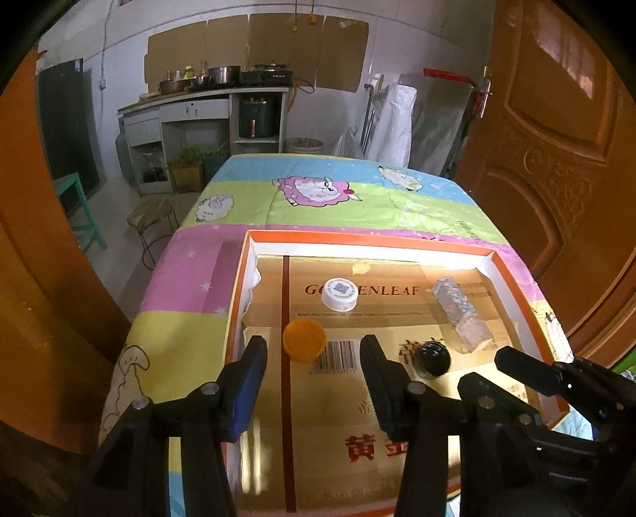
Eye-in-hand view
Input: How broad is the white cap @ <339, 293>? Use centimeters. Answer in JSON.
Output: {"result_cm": 3.1}
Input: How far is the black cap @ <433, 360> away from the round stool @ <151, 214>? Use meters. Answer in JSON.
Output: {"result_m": 1.184}
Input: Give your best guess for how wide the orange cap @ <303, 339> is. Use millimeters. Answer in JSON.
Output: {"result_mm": 32}
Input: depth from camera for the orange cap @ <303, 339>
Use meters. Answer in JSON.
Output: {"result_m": 0.167}
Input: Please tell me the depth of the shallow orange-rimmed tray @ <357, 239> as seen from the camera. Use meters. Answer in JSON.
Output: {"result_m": 0.235}
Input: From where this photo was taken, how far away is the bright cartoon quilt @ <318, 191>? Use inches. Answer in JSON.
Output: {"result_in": 14.1}
